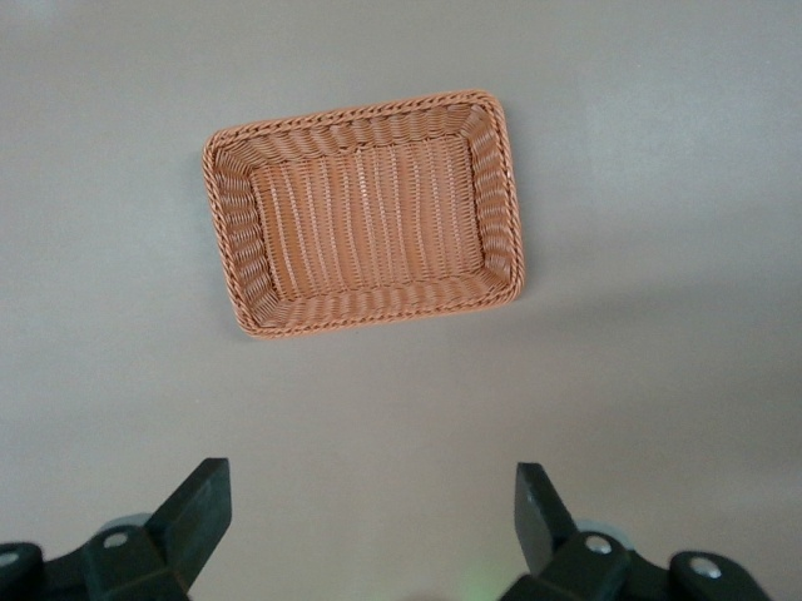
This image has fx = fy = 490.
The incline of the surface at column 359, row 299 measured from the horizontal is 63°.
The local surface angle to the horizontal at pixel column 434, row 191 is 1°.
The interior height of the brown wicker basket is 5.8 cm.
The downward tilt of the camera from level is 81°.
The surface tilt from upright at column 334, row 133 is 23°.
